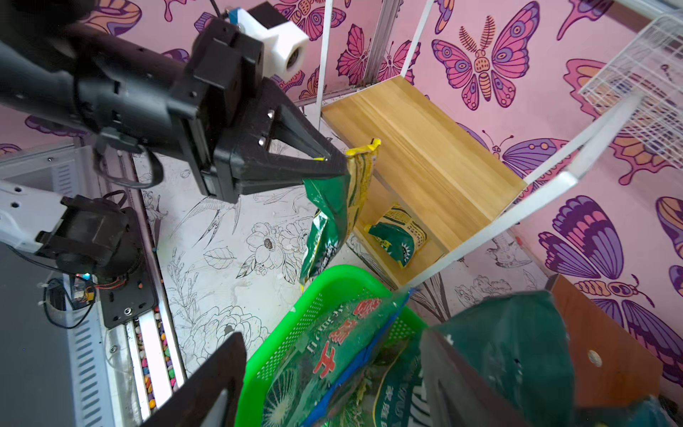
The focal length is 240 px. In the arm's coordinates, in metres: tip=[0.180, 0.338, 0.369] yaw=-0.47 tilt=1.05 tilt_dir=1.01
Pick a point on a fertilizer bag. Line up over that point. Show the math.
Fertilizer bag: at (330, 219)
Spot straight below the gripper: (308, 365)
Gap right in the image ~ 0.002 m
Gap up in the image ~ 0.084 m
Image right, in the arm's axes = (cos(yaw), sin(yaw)) = (cos(-0.47), sin(-0.47)) = (0.892, -0.453)
Image up, in the arm's axes = (-sin(yaw), cos(yaw)) = (0.453, 0.892)
Move = gap right * image right + gap up * image up = 0.002 * (0.892, -0.453) + 0.084 * (0.453, 0.892) = (0.040, 0.074) m
New position = tip + move = (0.180, 0.338) + (0.040, 0.074) = (0.220, 0.412) m
Distance to move = sqrt(0.040**2 + 0.074**2) = 0.084 m
Lined up already (within 0.02 m)? 0.084 >= 0.02, so no
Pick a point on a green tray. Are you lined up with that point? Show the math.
Green tray: at (333, 281)
Spot straight below the gripper: (308, 365)
Gap right in the image ~ 0.035 m
Gap up in the image ~ 0.108 m
Image right, in the arm's axes = (cos(yaw), sin(yaw)) = (cos(-0.47), sin(-0.47)) = (0.892, -0.453)
Image up, in the arm's axes = (-sin(yaw), cos(yaw)) = (0.453, 0.892)
Move = gap right * image right + gap up * image up = 0.035 * (0.892, -0.453) + 0.108 * (0.453, 0.892) = (0.080, 0.080) m
New position = tip + move = (0.180, 0.338) + (0.080, 0.080) = (0.260, 0.418) m
Distance to move = sqrt(0.080**2 + 0.080**2) = 0.113 m
Lined up (within 0.02 m)? 0.113 >= 0.02, so no
